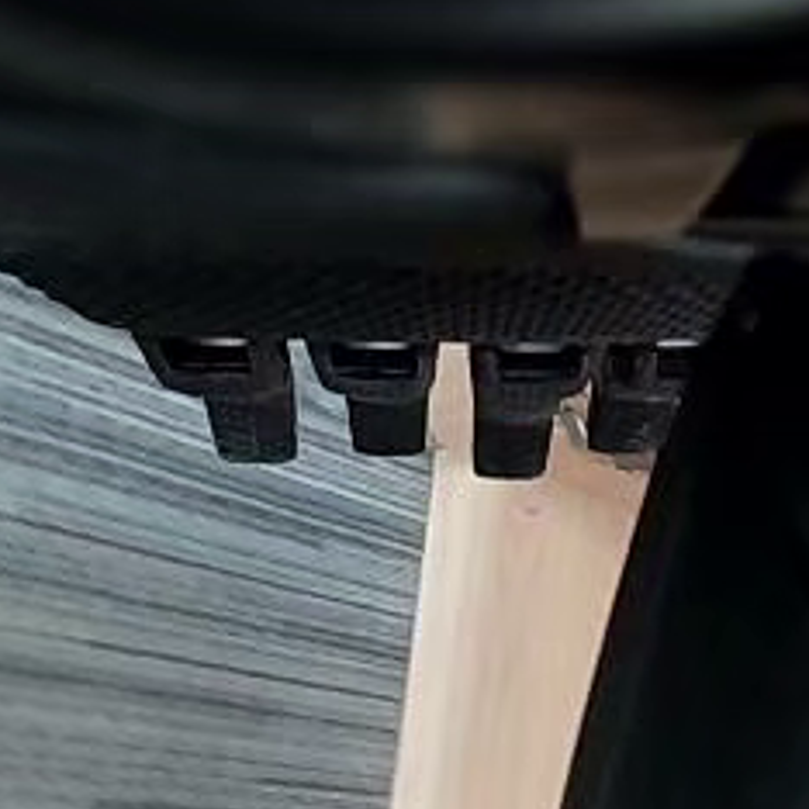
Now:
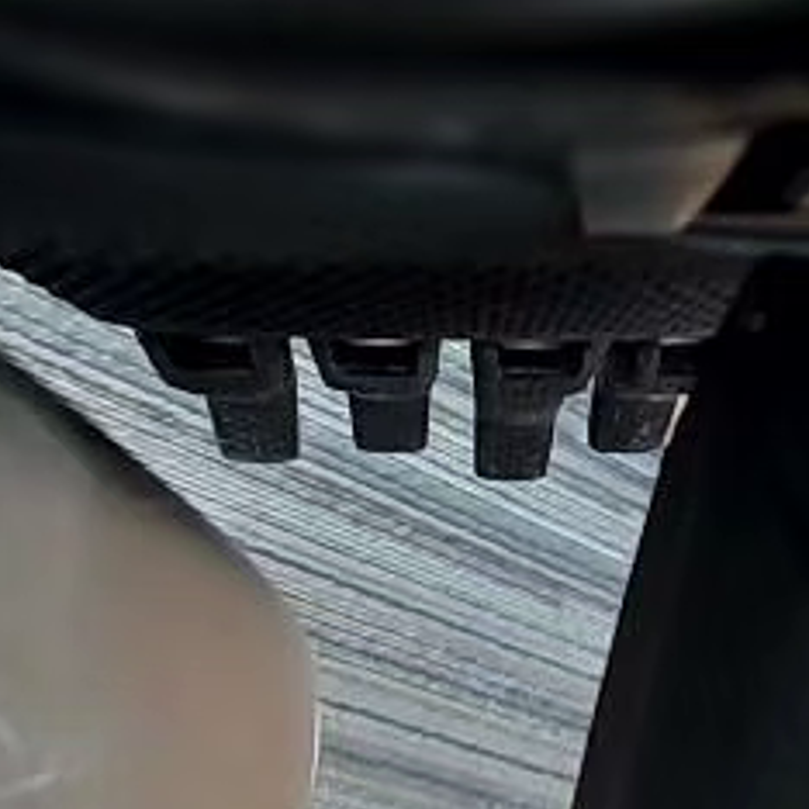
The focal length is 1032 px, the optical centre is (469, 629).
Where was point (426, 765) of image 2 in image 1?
[219, 693]
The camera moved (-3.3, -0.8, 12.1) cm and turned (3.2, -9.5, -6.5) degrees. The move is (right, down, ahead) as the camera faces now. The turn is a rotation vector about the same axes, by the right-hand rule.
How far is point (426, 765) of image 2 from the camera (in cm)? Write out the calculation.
Same point in image 1: (219, 693)
Lens distortion: small
Corrected for the turn = (219, 693) rotated by (-3.2, 9.5, 6.5) degrees = (385, 730)
Shift in x = 385 − 426 = -41 px
Pixels from centre = 385 − 469 = -84 px
Depth = (focal length × move right − pixels from centre × move ahead) ÷ shift = (1032 × (-3.3) − (-84) × 12.1) ÷ (-41) = (-3405.6 − (-1016.4)) ÷ (-41) = -2389.2 ÷ (-41) = 58.3 cm
